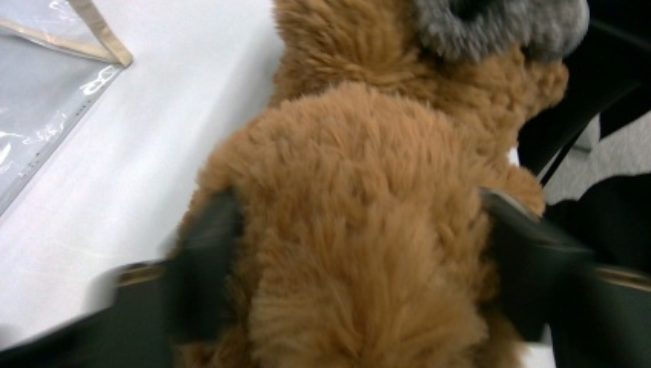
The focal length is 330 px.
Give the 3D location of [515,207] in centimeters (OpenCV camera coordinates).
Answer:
(4.7, 0.6, 8.1)

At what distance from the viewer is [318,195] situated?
0.259ft

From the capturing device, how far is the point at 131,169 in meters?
0.191

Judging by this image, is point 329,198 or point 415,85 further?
point 415,85

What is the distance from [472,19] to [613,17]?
281mm

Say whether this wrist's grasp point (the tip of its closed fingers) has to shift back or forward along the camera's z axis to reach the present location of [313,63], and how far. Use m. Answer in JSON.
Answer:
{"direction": "forward", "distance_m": 0.032}

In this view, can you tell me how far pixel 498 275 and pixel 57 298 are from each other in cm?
18.4

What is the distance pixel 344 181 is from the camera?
79mm

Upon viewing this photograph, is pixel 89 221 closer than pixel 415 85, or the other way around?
pixel 415 85

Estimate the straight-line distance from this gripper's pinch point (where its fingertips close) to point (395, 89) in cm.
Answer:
5.7

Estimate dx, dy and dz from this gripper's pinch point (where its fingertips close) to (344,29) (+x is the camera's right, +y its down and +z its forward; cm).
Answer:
(-0.2, -7.0, 2.4)

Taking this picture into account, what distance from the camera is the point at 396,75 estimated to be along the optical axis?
14.0cm

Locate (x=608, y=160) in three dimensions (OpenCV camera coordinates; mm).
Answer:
(972, -79, 1124)

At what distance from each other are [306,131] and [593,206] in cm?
34.3

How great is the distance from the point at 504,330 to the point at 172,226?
0.526ft

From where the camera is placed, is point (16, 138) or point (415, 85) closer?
point (415, 85)

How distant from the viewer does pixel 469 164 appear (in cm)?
9.2

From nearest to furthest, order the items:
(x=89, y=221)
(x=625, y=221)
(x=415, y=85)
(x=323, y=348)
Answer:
(x=323, y=348), (x=415, y=85), (x=89, y=221), (x=625, y=221)

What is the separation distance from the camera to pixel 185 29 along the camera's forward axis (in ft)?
0.840

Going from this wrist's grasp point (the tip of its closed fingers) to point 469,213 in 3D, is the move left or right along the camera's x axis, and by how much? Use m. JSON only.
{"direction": "right", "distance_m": 0.025}

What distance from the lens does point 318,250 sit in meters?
0.074

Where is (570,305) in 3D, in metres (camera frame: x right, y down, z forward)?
(0.046, 0.023, 0.061)

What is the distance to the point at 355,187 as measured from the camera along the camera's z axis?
79mm

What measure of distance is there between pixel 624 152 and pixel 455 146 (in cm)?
146.9

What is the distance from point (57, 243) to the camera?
165 millimetres

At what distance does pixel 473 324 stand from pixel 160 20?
0.958 feet

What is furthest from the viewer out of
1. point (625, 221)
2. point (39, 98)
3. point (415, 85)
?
point (625, 221)
